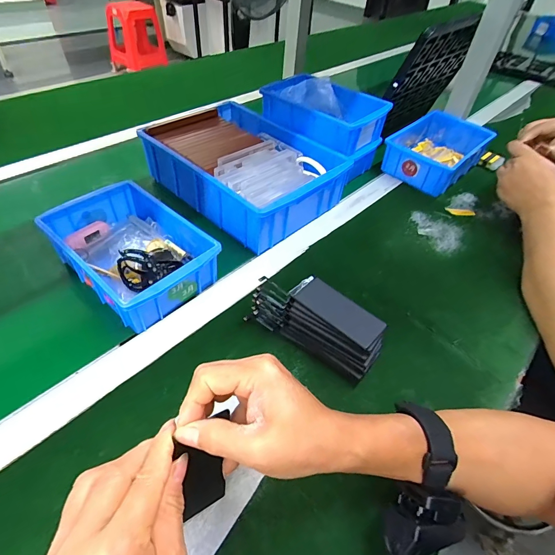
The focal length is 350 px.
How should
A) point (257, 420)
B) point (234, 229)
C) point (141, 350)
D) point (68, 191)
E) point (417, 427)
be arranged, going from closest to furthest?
1. point (257, 420)
2. point (417, 427)
3. point (141, 350)
4. point (234, 229)
5. point (68, 191)

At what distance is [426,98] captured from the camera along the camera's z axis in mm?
787

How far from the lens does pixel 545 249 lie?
18.21 inches

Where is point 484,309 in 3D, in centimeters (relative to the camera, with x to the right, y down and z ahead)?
(27.3, 4.2, 46.4)

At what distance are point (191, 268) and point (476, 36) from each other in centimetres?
65.0

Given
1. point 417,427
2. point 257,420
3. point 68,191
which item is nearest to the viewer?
point 257,420

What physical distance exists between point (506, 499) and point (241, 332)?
0.276 meters

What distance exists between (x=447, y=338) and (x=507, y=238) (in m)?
0.231

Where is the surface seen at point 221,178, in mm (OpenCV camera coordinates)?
(-77, -136, 485)

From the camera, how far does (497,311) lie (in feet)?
1.510

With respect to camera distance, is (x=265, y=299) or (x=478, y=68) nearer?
(x=265, y=299)

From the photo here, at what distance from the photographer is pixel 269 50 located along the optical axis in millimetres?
1253

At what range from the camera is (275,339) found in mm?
403

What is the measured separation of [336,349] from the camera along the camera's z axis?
370 millimetres

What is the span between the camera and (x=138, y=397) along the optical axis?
0.356m

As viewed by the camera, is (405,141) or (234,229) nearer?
(234,229)

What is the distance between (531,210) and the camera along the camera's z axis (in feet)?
1.630

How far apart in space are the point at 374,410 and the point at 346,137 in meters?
0.403

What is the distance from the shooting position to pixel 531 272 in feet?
1.518

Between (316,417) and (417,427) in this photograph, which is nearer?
(316,417)

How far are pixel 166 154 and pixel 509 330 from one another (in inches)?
20.93

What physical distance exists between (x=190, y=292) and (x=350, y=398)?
0.221 metres

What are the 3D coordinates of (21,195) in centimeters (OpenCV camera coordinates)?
(-40.6, -13.1, 55.9)
